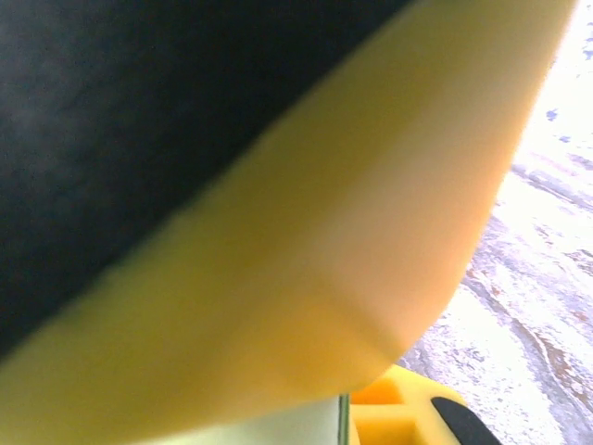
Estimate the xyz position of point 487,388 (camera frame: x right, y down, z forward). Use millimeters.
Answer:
(83, 73, 157)

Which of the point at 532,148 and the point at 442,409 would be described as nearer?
the point at 442,409

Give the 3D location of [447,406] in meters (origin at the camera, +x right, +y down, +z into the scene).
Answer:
(0.025, 0.031, 0.060)

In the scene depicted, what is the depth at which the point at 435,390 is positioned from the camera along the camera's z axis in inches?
2.59

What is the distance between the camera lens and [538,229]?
0.832ft

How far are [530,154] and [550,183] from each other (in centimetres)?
4.8

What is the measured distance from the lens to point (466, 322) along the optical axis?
182mm

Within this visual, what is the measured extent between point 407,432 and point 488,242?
8.03 inches

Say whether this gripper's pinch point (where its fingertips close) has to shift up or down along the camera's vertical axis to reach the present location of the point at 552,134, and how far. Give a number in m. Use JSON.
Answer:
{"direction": "up", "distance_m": 0.132}

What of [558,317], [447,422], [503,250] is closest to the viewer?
[447,422]

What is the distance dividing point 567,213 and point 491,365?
0.584 ft

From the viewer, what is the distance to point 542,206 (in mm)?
278

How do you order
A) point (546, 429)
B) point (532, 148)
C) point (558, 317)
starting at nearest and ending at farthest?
point (546, 429)
point (558, 317)
point (532, 148)

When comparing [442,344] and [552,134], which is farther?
[552,134]

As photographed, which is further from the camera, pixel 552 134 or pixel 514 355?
pixel 552 134

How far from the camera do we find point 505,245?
234mm

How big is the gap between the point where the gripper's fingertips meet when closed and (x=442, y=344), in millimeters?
104

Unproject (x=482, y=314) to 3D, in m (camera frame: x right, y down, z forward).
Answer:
(0.096, 0.048, 0.187)

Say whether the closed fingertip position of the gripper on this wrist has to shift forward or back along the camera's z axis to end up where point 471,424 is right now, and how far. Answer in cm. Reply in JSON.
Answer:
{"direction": "back", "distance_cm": 3.8}

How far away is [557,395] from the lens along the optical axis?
0.528 feet

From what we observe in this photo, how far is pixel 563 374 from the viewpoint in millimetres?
170

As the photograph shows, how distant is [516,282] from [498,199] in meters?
0.073

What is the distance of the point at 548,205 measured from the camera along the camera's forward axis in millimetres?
280

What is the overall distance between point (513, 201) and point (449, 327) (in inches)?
5.87

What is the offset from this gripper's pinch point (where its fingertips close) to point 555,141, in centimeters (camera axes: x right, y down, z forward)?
(27.3, -12.2, 28.7)

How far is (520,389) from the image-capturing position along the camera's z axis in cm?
16.0
